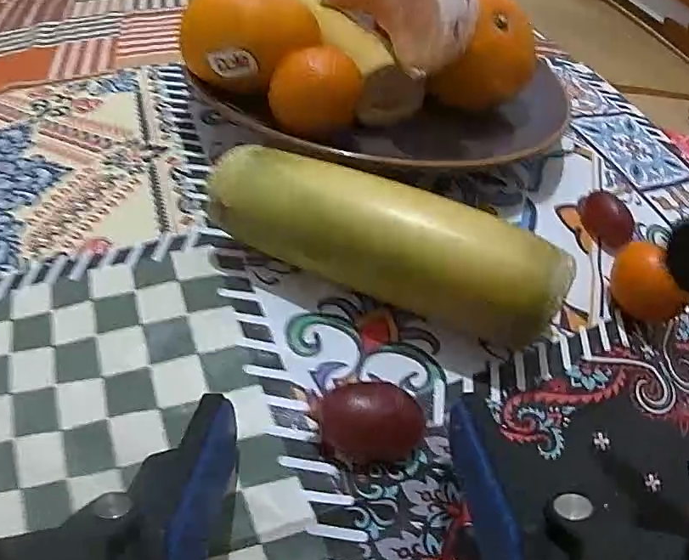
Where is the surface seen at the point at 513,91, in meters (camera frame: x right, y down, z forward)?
(0.078, -0.087, 0.221)

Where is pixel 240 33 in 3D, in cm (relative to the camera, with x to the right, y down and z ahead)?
(-4.1, -9.5, 18.4)

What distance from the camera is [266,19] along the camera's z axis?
187 millimetres

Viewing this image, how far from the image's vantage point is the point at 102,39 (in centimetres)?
66.8

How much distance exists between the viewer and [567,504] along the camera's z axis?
7.3cm

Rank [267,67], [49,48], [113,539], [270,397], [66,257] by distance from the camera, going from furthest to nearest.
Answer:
[49,48], [267,67], [66,257], [270,397], [113,539]

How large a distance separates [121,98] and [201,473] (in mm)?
219

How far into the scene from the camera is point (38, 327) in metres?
0.15

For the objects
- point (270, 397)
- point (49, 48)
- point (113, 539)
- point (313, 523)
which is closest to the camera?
point (113, 539)

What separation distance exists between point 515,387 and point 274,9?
0.17m

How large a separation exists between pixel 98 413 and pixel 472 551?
4.19 inches

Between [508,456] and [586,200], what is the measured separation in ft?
0.53

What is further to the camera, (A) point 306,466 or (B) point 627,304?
(B) point 627,304

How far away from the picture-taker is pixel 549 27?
96.9cm

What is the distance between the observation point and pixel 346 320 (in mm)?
163

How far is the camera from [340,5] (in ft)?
0.76

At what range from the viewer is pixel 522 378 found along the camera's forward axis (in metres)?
0.15

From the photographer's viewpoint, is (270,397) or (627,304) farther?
(627,304)

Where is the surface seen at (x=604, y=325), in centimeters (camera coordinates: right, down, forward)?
(9.4, 1.7, 17.3)

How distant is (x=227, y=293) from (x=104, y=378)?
0.159 ft

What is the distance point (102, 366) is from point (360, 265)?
82 mm

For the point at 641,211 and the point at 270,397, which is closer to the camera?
the point at 270,397

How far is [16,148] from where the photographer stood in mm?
207
